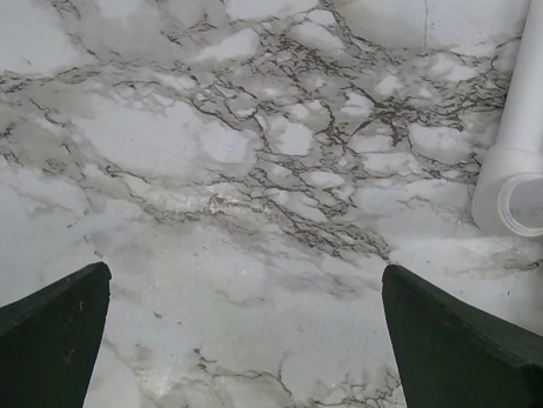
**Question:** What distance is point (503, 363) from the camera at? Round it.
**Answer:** From where the picture was taken, point (503, 363) is about 3in away.

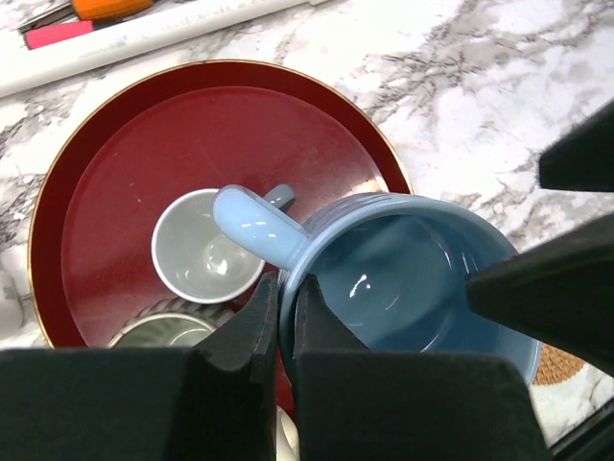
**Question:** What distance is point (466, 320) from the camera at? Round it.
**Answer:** From where the picture was taken, point (466, 320) is about 6in away.

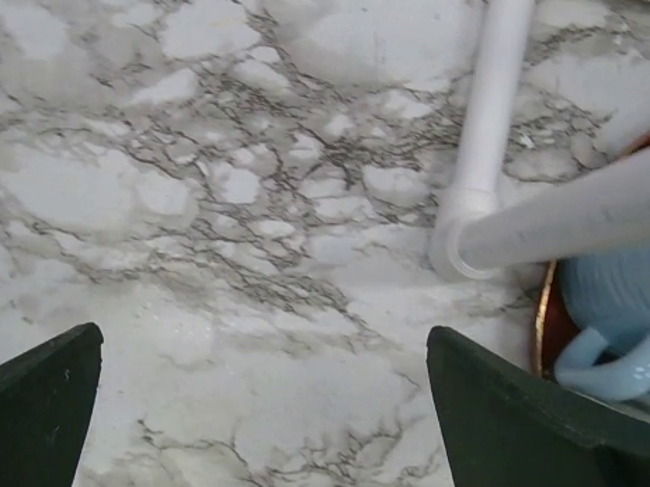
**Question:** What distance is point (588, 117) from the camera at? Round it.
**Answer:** From where the picture was taken, point (588, 117) is about 14in away.

